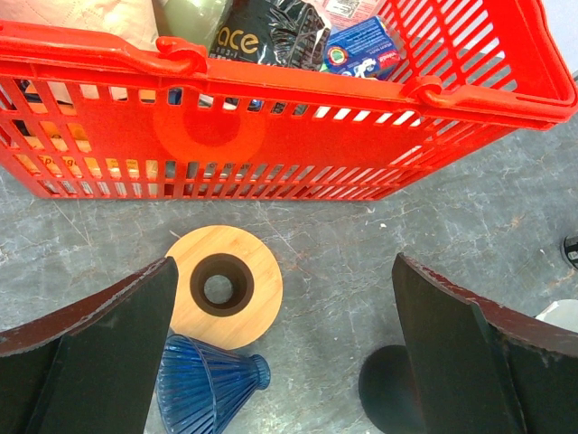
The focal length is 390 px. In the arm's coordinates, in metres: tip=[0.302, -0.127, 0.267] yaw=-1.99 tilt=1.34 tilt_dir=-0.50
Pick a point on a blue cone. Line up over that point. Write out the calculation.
Blue cone: at (210, 379)
Where the gripper would land: (209, 340)
Gap right in the image ≈ 0.000 m
Gap up in the image ≈ -0.031 m
Image right, in the arm's axes = (cos(yaw), sin(yaw)) = (cos(-1.99), sin(-1.99)) = (-0.407, -0.913)
Image up, in the arm's axes = (-sin(yaw), cos(yaw)) = (0.913, -0.407)
Move = gap right × image right + gap up × image up = 0.000 × (-0.407, -0.913) + (-0.031) × (0.913, -0.407) = (-0.028, 0.013) m
Target = tip + move = (0.302, -0.127) + (-0.028, 0.013) = (0.274, -0.114) m
Distance to move = √((-0.028)² + 0.013²) = 0.031 m
Lined up already (within 0.02 m)? 0.031 ≥ 0.02, so no
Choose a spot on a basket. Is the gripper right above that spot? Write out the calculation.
Basket: at (298, 135)
Where the gripper would land: (209, 340)
Gap right in the image ≈ 0.039 m
Gap up in the image ≈ 0.134 m
Image right, in the arm's axes = (cos(yaw), sin(yaw)) = (cos(-1.99), sin(-1.99)) = (-0.407, -0.913)
Image up, in the arm's axes = (-sin(yaw), cos(yaw)) = (0.913, -0.407)
Move = gap right × image right + gap up × image up = 0.039 × (-0.407, -0.913) + 0.134 × (0.913, -0.407) = (0.106, -0.090) m
Target = tip + move = (0.302, -0.127) + (0.106, -0.090) = (0.408, -0.217) m
Distance to move = √(0.106² + (-0.090)²) = 0.139 m
Lined up (within 0.02 m)? 0.139 ≥ 0.02, so no
